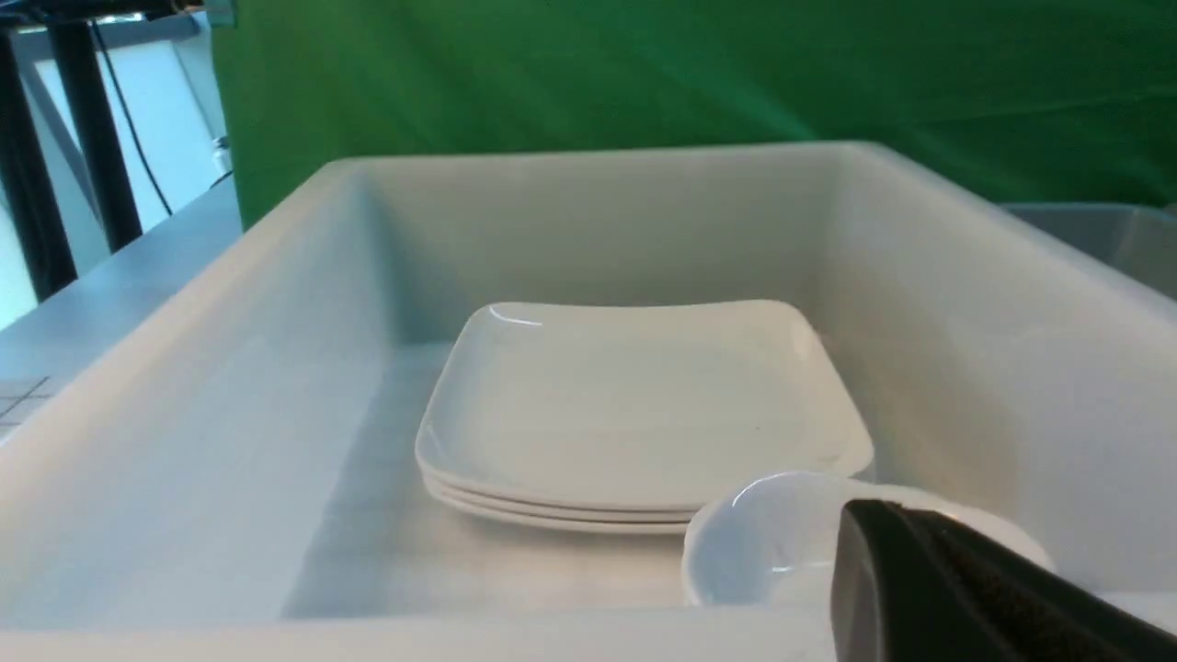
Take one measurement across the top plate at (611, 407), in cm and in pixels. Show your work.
True size ≈ 24.0 cm
Opposite edges: (428, 408), (853, 403)
Size in the image = √((853 − 428)² + (408 − 403)²) = 425 px
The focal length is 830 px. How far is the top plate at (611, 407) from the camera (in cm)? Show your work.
Depth = focal length × true size ÷ size in the image = 830 × 24.0 ÷ 425 = 46.9 cm
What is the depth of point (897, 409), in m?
0.506
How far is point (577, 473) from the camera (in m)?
0.428
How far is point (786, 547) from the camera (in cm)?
33.5
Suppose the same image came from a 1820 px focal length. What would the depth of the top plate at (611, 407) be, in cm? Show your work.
Depth = focal length × true size ÷ size in the image = 1820 × 24.0 ÷ 425 = 102.8 cm
